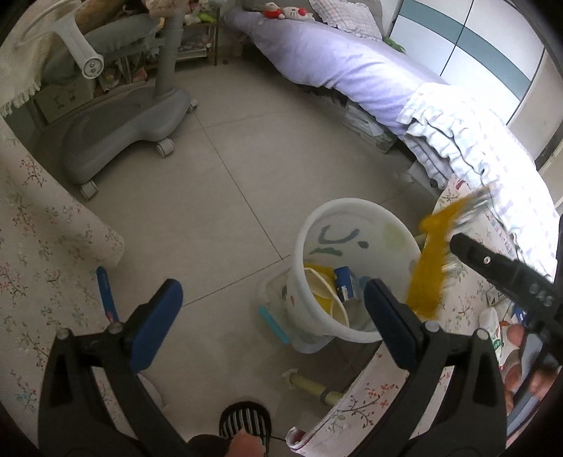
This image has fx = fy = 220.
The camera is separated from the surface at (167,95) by 65.6 cm.
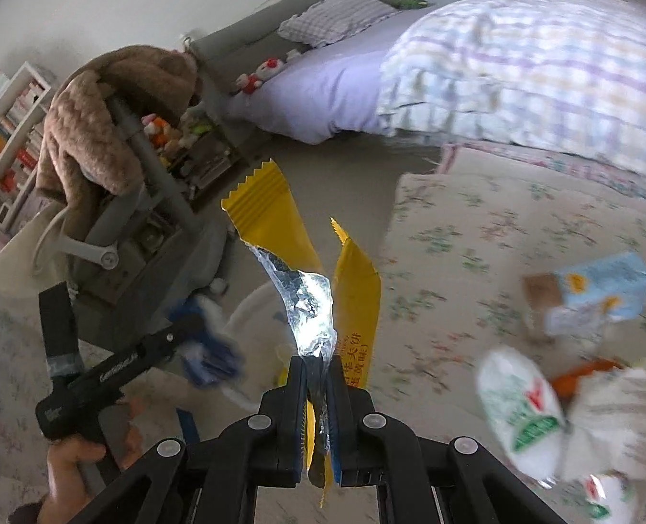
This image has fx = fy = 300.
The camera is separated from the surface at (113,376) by 15.5 cm.
